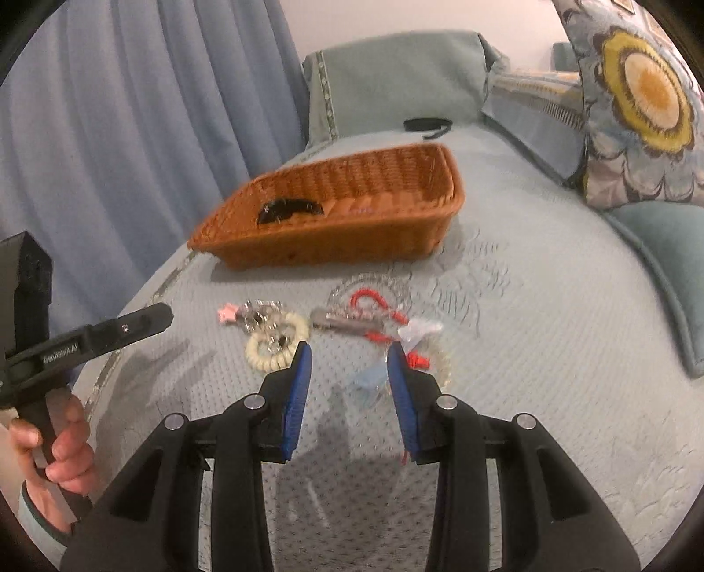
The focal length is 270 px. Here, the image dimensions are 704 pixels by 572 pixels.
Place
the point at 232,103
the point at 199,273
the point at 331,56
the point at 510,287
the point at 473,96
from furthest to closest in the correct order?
1. the point at 331,56
2. the point at 473,96
3. the point at 232,103
4. the point at 199,273
5. the point at 510,287

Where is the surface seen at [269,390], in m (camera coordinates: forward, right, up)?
(0.085, -0.028, -0.036)

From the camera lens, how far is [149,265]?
508mm

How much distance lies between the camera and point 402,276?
0.758 ft

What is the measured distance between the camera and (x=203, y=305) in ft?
0.90

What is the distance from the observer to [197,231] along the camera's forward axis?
28.5 centimetres

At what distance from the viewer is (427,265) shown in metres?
0.23

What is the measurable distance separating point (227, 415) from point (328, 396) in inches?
3.97

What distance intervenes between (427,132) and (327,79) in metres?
0.56

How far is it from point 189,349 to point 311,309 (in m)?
0.13

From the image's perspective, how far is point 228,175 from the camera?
0.74 meters

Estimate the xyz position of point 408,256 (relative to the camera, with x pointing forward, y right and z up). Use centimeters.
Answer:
(23.8, 5.2, 2.6)

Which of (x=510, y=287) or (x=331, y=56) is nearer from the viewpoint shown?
(x=510, y=287)

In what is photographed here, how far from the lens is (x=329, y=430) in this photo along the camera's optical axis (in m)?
0.14

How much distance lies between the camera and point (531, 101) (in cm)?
42.5

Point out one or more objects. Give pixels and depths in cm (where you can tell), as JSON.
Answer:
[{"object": "red cord", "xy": [374, 303]}, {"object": "black strap", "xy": [427, 124], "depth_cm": 84.3}, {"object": "cream coil bracelet", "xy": [276, 343]}, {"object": "flowered pillow", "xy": [642, 110]}, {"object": "black watch", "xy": [288, 209], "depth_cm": 29.8}, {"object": "orange wicker basket", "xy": [334, 246], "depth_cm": 23.7}]

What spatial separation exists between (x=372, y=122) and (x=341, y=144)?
0.26 metres
